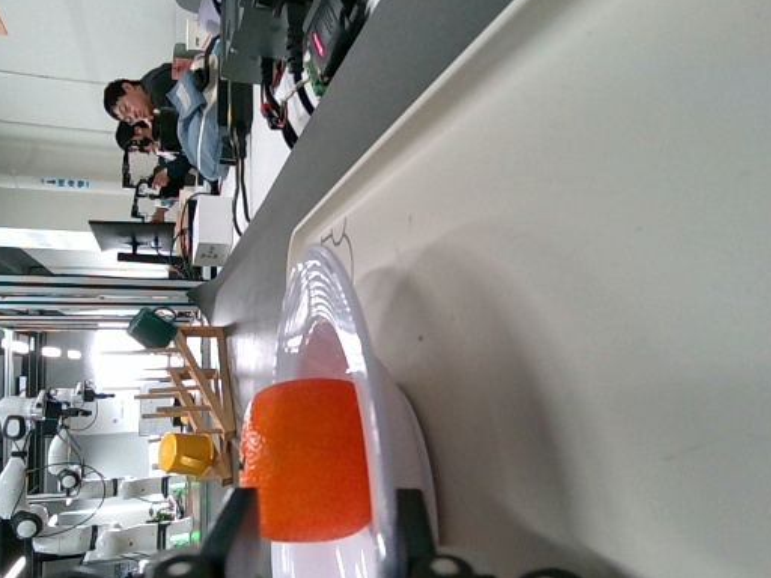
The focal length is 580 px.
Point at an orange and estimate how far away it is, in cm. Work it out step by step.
Position in the image: (309, 458)
Opposite edges: (295, 380), (310, 542)
Span in the image = √((310 − 295)² + (542 − 380)²) = 163 px
Actual span ≈ 5.6 cm
Depth = focal length × actual span / span in the image = 580 × 5.6 / 163 = 19.9 cm
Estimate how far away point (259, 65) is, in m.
0.563
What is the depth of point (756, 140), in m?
0.094
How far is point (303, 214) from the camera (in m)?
0.472
